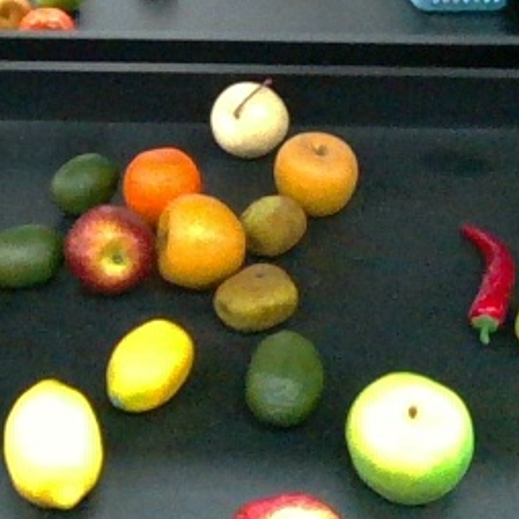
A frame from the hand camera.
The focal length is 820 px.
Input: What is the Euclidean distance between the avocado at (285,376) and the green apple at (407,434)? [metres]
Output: 0.097 metres
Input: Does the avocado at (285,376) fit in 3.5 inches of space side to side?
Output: Yes
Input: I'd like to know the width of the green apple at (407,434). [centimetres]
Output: 8.5 centimetres
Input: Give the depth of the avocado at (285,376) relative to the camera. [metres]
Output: 0.600 metres
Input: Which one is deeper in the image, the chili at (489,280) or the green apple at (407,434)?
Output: The chili
